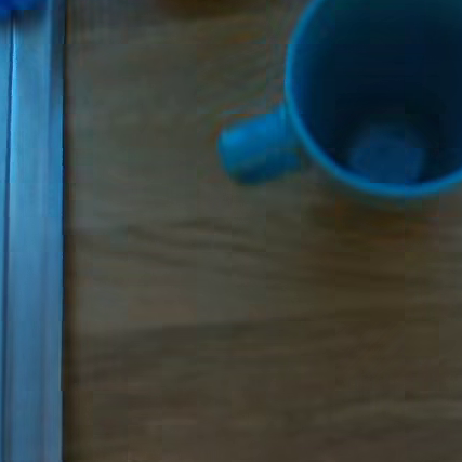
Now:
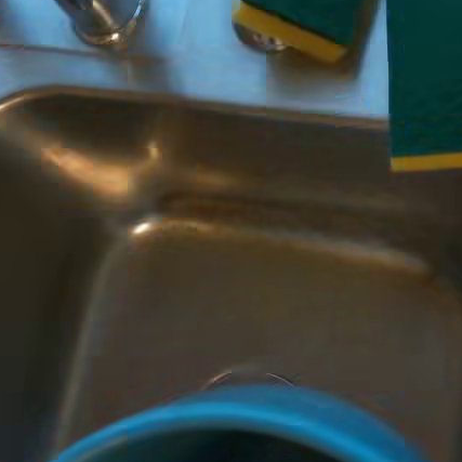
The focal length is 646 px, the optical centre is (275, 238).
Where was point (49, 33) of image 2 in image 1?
out of view
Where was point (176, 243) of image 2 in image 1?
out of view
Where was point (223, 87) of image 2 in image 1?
out of view
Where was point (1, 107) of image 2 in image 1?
out of view
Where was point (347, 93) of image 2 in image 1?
out of view
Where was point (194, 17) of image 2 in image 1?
out of view
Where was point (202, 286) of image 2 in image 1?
out of view
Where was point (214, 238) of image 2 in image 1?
out of view
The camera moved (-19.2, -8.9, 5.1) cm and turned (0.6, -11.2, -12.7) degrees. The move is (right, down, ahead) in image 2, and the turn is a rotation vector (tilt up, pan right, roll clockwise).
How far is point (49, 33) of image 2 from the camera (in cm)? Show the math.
Same point in image 1: out of view, so can't triangulate
Estimated depth ≈ 42.8 cm
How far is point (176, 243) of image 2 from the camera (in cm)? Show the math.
Same point in image 1: out of view, so can't triangulate
Estimated depth ≈ 46.6 cm
